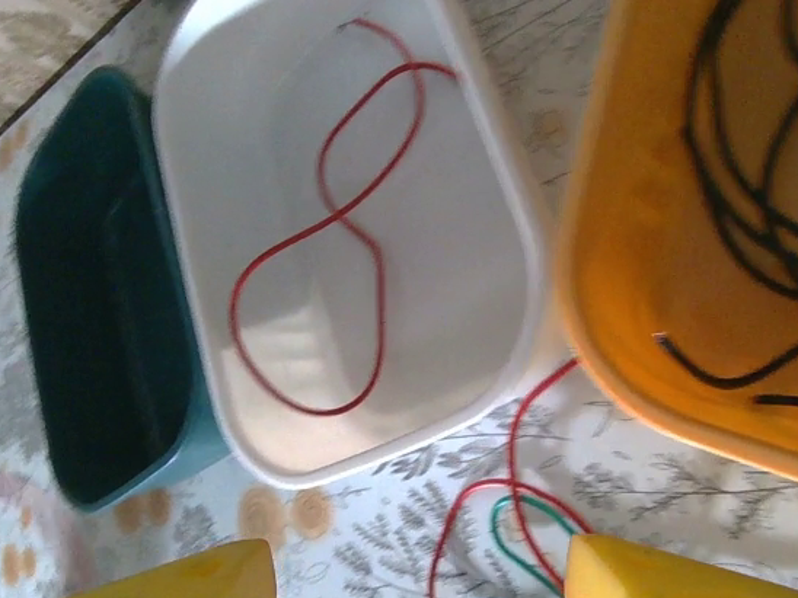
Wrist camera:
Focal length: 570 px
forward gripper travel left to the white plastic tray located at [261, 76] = 0.285 m.
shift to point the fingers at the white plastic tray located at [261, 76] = Left 0.085 m, then up 0.076 m.
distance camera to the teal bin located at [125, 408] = 0.386 m.
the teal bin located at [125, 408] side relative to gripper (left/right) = Left.
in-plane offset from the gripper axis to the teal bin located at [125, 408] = Left 0.195 m, then down 0.128 m.
